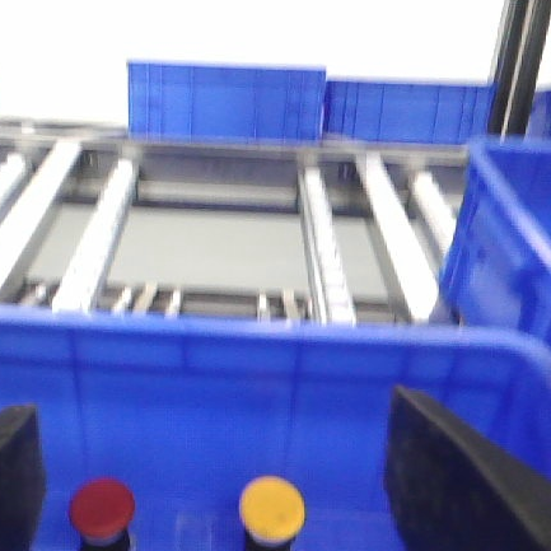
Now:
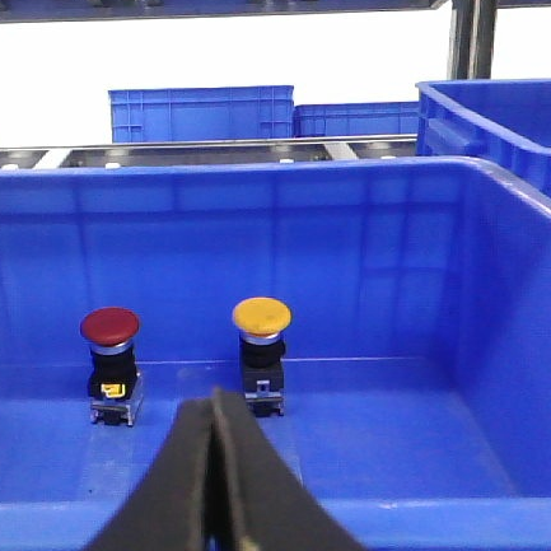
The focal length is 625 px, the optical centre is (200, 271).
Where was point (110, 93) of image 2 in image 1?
[128, 66]
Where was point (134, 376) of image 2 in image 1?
[125, 550]
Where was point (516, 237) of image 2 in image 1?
out of view
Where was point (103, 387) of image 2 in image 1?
out of view
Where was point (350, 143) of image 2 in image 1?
[385, 157]
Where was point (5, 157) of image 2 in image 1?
[12, 149]
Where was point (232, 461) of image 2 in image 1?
on the gripper
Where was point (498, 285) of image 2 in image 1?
hidden
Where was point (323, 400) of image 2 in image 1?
out of view
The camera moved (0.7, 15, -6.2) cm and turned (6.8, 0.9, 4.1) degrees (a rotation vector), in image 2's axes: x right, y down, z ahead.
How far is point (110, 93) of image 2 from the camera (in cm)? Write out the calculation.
In image 1: (128, 66)
Lens distortion: small
With the camera's turn undone = (128, 66) rotated by (-6.8, -0.9, -4.1) degrees = (109, 151)
Shift in y = 151 − 93 = 58 px
Pixels from centre = 151 − 271 = -120 px
Depth = (focal length × move down − pixels from centre × move ahead) ÷ shift = (625 × 15 − (-120) × (-6.2)) ÷ 58 = (9375 − 744) ÷ 58 = 8631 ÷ 58 = 148.8 cm
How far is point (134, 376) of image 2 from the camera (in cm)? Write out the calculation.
In image 1: (125, 550)
Lens distortion: small
With the camera's turn undone = (125, 550) rotated by (-6.8, -0.9, -4.1) degrees = (134, 650)
Shift in y = 650 − 376 = 274 px
Pixels from centre = 650 − 271 = 379 px
Depth = (focal length × move down − pixels from centre × move ahead) ÷ shift = (625 × 15 − 379 × (-6.2)) ÷ 274 = (9375 − (-2349.8)) ÷ 274 = 11724.8 ÷ 274 = 42.8 cm
